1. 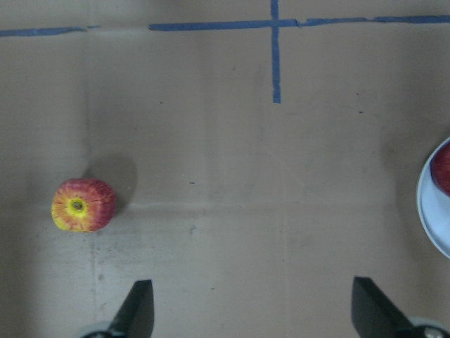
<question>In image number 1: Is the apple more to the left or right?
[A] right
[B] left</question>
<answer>B</answer>
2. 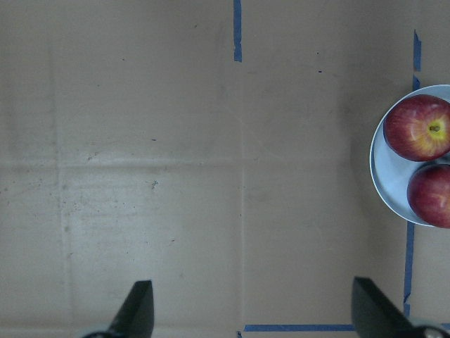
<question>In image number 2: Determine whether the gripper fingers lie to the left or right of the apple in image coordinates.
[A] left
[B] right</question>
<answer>A</answer>
